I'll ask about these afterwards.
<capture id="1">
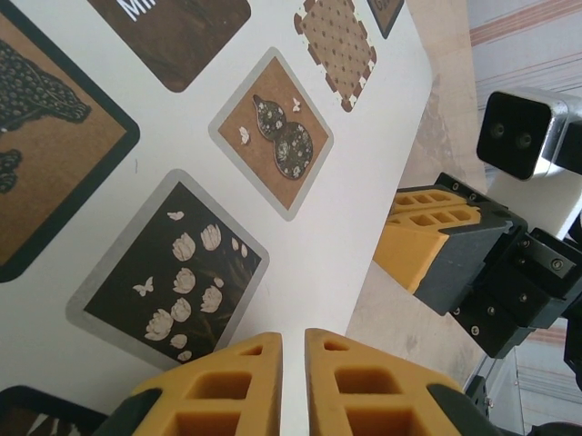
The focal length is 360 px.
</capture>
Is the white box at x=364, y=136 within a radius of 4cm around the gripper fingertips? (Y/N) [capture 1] N
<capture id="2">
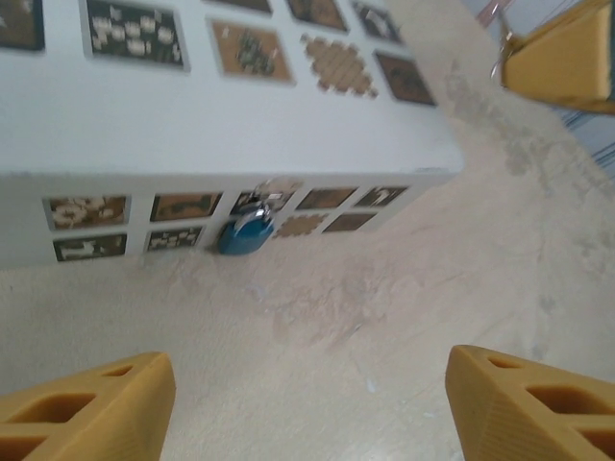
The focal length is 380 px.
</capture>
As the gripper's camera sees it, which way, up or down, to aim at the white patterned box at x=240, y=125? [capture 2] Direction: up.
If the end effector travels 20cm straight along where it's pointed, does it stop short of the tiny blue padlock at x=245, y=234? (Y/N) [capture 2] N
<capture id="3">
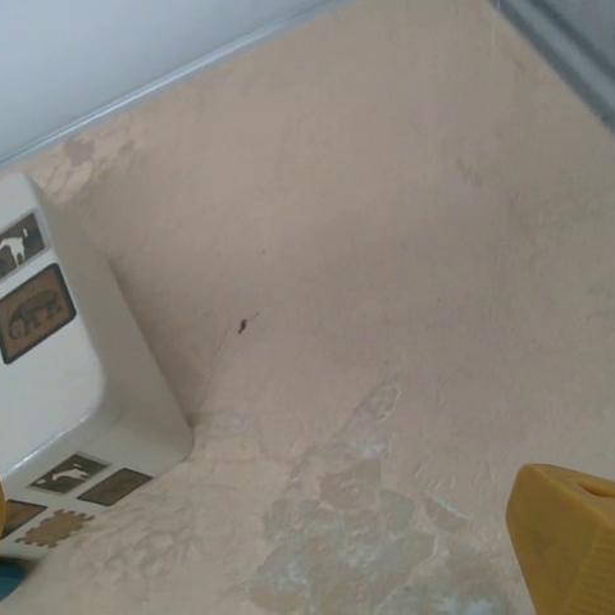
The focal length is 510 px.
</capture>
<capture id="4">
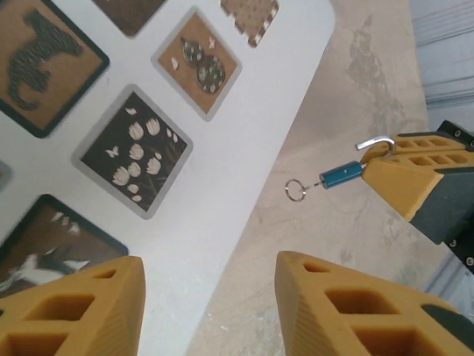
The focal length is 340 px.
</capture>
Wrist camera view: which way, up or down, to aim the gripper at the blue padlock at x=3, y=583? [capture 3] Down, as the camera sees it.
